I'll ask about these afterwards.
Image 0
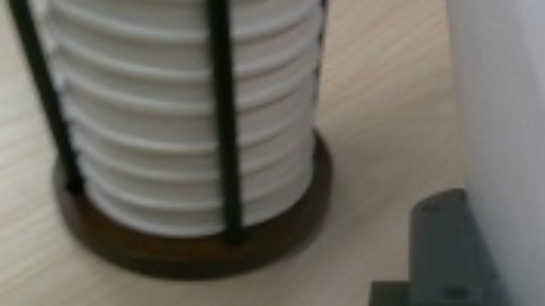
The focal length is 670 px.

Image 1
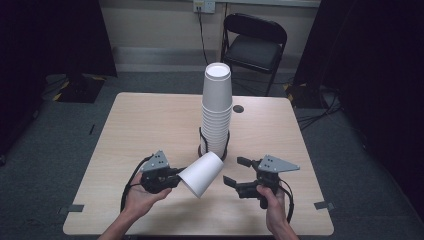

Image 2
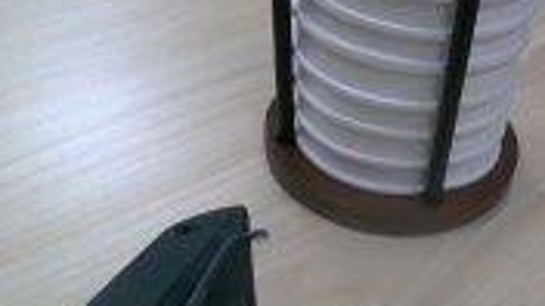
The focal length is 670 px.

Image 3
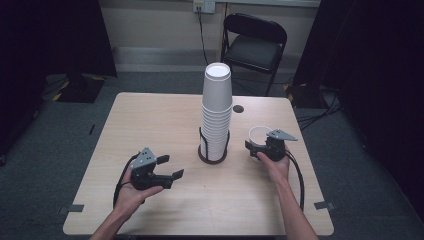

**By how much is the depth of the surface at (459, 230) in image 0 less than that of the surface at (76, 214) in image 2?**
165mm

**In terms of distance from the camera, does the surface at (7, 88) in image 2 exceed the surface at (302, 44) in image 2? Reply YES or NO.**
YES

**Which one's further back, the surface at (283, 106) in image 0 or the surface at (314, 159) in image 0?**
the surface at (314, 159) in image 0

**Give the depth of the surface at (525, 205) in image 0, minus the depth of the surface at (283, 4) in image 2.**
-150mm

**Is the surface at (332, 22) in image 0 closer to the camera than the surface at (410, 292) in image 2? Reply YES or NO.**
NO

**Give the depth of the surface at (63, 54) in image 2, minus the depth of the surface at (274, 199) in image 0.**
93mm

